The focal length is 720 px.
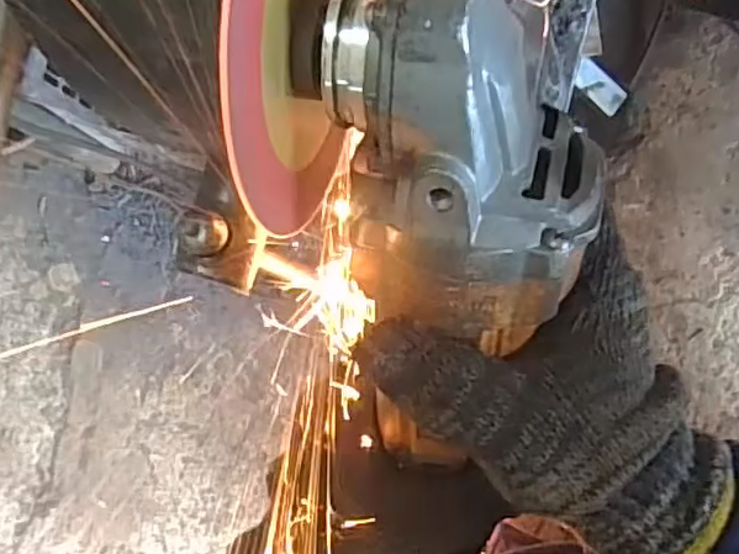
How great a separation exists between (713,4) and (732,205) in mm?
361

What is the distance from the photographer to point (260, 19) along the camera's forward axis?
17.0 centimetres

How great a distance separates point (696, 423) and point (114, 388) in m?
1.068

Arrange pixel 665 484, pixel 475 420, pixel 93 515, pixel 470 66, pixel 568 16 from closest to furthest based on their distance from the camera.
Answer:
pixel 470 66 → pixel 475 420 → pixel 665 484 → pixel 568 16 → pixel 93 515

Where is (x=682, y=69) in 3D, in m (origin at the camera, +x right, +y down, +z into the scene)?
(0.561, -0.371, 1.253)

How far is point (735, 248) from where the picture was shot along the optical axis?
119.4 centimetres

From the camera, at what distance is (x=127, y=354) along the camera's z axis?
4.597 feet

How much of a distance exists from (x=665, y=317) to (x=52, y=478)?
1167mm

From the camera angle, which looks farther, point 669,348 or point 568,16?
point 669,348

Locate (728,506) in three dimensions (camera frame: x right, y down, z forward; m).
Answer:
(0.128, 0.082, 0.240)

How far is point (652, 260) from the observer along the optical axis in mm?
1224

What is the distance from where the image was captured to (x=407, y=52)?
0.563 feet

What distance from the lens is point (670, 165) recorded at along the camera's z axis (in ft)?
4.058

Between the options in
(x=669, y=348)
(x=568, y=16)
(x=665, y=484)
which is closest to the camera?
(x=665, y=484)

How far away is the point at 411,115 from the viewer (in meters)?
0.180

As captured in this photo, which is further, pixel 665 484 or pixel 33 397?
pixel 33 397

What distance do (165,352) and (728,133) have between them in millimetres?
1102

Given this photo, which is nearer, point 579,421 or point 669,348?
point 579,421

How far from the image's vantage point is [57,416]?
4.720 feet

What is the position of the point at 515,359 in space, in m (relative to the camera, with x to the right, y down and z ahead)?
(0.049, 0.028, 0.238)

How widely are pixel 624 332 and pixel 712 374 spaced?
3.571 ft

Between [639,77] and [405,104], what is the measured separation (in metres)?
1.231

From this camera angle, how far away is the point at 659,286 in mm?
1219
